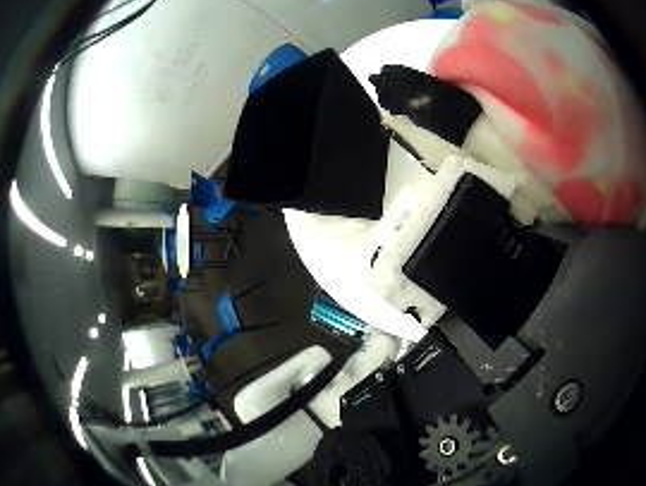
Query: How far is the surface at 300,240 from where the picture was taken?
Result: 62.1 centimeters
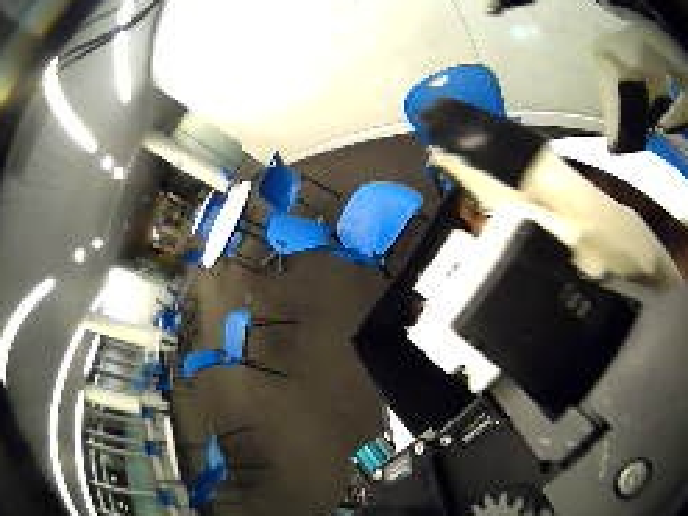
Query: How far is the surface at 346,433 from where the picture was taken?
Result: 120.3 centimeters
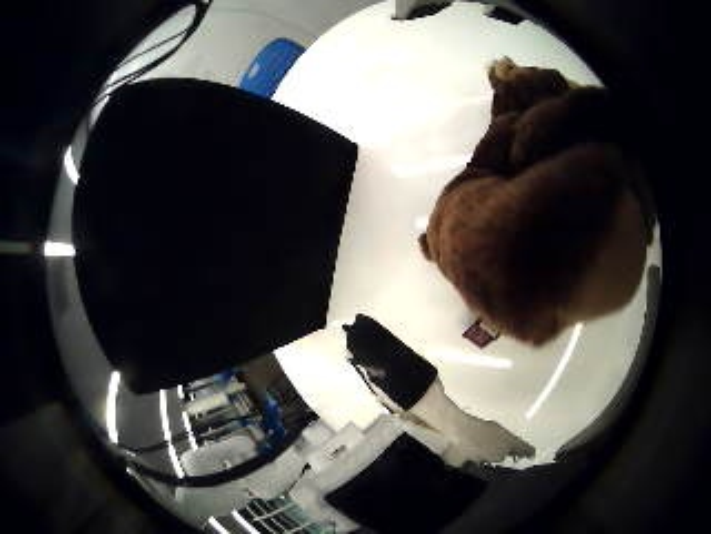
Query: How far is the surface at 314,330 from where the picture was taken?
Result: 23.7 centimeters
